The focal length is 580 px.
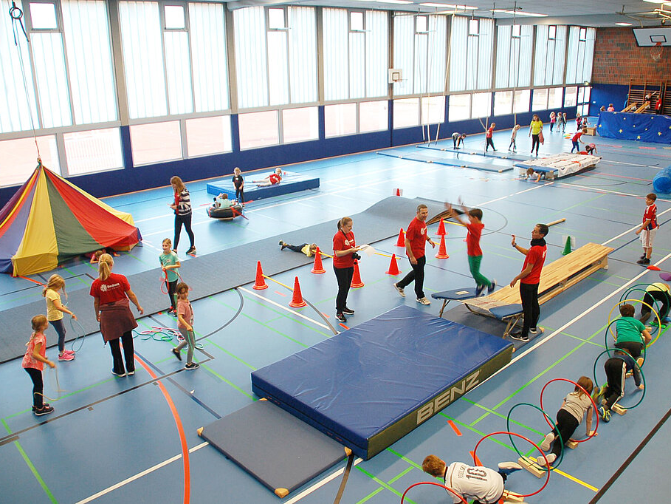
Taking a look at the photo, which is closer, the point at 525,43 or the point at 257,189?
the point at 257,189

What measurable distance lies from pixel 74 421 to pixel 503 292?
6.96 meters

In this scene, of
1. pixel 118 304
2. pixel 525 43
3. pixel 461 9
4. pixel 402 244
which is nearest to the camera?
pixel 118 304

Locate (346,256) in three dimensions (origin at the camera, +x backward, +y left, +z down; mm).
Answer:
(-9270, -175, 65)

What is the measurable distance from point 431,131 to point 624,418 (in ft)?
81.2

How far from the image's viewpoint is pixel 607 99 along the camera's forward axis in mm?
40016

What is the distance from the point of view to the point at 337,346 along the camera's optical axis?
820cm

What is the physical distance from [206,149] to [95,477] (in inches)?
677

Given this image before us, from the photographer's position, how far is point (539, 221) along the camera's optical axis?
50.4 ft

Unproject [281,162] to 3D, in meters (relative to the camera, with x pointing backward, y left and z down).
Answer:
(-23.68, 2.21, -3.67)

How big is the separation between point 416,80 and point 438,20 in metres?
3.27

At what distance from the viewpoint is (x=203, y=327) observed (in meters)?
9.56

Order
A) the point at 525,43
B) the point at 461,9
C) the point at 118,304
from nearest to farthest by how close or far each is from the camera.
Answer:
the point at 118,304
the point at 461,9
the point at 525,43

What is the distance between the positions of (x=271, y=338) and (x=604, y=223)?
33.6ft

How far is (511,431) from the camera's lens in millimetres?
6767

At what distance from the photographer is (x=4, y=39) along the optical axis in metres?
15.7

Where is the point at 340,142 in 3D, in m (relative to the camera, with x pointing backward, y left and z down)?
(-25.98, -0.23, -4.91)

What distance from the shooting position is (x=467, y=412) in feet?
23.6

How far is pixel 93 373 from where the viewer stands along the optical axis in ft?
27.0

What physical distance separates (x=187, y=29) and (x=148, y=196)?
587cm

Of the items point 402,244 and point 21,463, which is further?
point 402,244

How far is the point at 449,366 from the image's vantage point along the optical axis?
297 inches

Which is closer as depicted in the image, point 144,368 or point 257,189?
point 144,368
